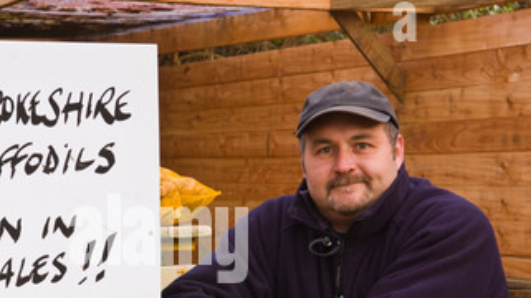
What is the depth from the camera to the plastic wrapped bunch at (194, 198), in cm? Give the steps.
Edges: (159, 193), (221, 193)
True size parallel to the image plane ≈ 16.9 cm
Size in pixels = 221 - 159 = 62 px
Focal length ≈ 2020 px
Distance = focal length * true size / size in pixels = 2020 * 16.9 / 62 = 550.6 cm
